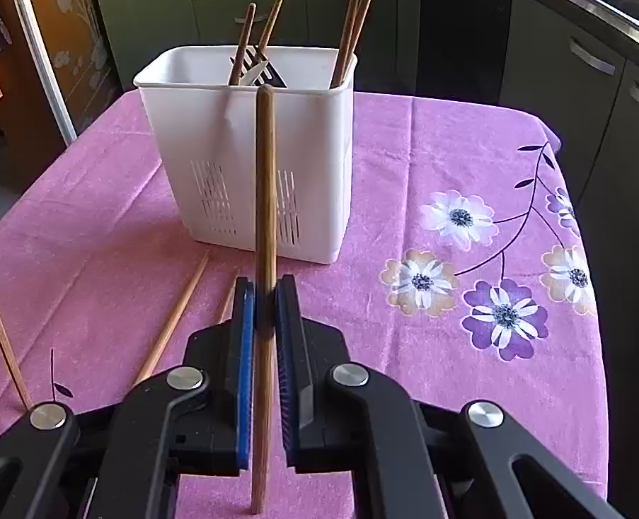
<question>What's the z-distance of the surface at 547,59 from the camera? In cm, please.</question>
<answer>78.4 cm</answer>
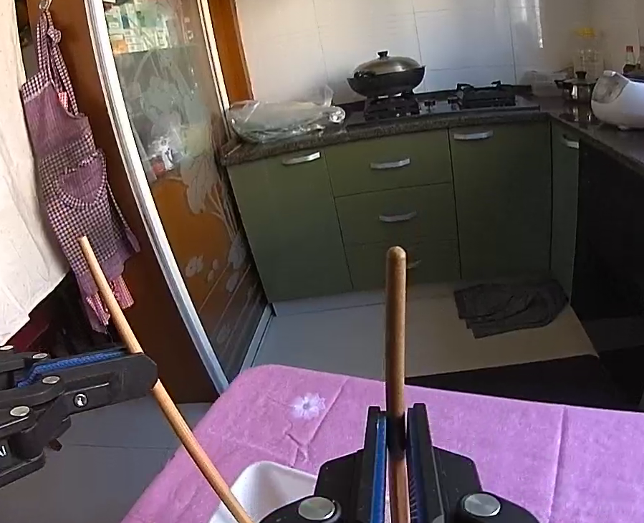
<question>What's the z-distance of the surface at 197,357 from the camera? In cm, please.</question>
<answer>150.6 cm</answer>
